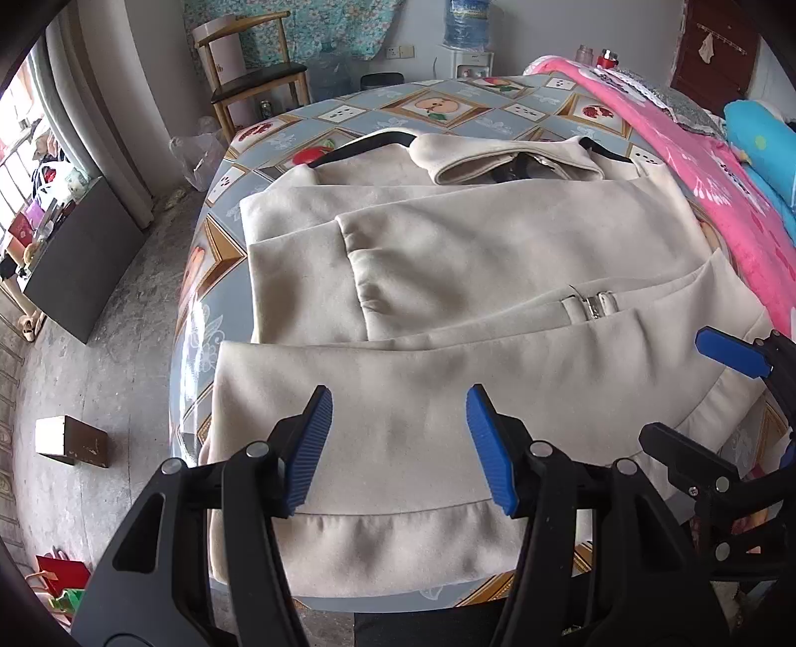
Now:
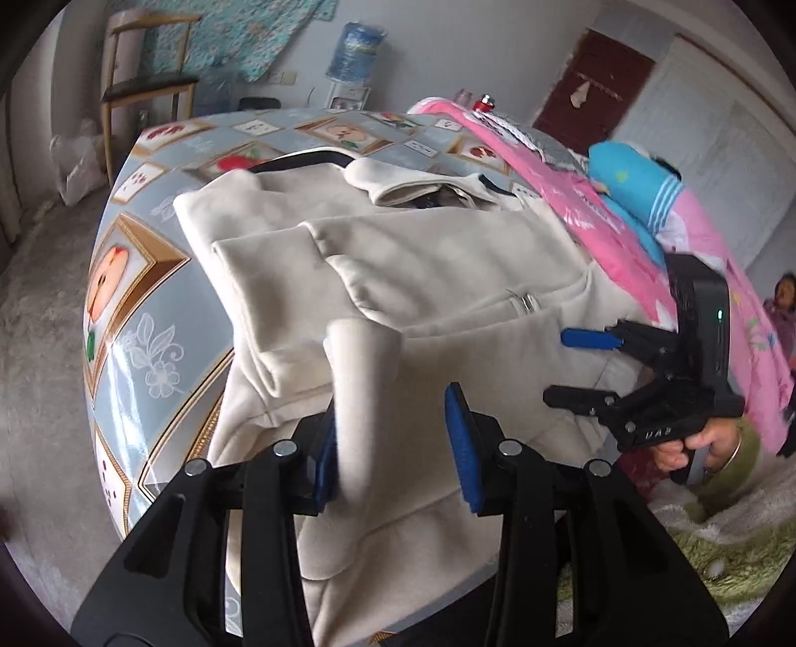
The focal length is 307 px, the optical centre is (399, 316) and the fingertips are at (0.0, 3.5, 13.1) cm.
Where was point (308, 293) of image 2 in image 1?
[319, 292]
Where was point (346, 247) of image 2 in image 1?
[378, 239]
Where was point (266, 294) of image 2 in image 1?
[277, 294]
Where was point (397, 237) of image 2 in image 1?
[446, 221]
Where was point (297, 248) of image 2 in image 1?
[320, 245]
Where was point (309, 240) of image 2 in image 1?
[337, 235]
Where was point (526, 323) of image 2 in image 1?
[575, 332]
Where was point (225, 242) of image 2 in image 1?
[256, 244]
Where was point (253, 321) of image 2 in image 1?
[260, 321]
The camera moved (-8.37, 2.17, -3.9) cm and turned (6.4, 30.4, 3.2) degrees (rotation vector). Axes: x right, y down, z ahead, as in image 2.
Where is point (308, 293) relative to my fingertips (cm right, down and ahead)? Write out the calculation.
Same point in image 1: (319, 292)
Lens distortion: small
Corrected for the turn = (319, 292) rotated by (-6.4, -30.4, -3.2) degrees = (92, 337)
Shift in x = 92 - 308 = -216 px
Pixels from centre = 92 - 399 = -307 px
Depth = (focal length * move right - pixels from centre * move ahead) / shift = (307 * (-8.37) - (-307) * (-3.9)) / (-216) = (-2569.59 - 1197.3) / (-216) = -3766.89 / (-216) = 17.4 cm
Right of the camera: about -5.4 cm
Down from the camera: about -1.4 cm
Offset = (right, down, depth) - fingertips = (-5.4, -1.4, 17.4) - (0.0, 3.5, 13.1) = (-5.4, -4.9, 4.3) cm
Between the fingers? no
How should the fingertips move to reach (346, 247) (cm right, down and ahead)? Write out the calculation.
Same point in image 1: (378, 239)
Lens distortion: small
Corrected for the turn = (378, 239) rotated by (-6.4, -30.4, -3.2) degrees = (188, 270)
Shift in x = 188 - 346 = -158 px
Pixels from centre = 188 - 399 = -211 px
Depth = (focal length * move right - pixels from centre * move ahead) / shift = (307 * (-8.37) - (-211) * (-3.9)) / (-158) = (-2569.59 - 822.9) / (-158) = -3392.49 / (-158) = 21.5 cm
Right of the camera: about -3.8 cm
Down from the camera: about -5.0 cm
Offset = (right, down, depth) - fingertips = (-3.8, -5.0, 21.5) - (0.0, 3.5, 13.1) = (-3.8, -8.5, 8.4) cm
Between the fingers? no
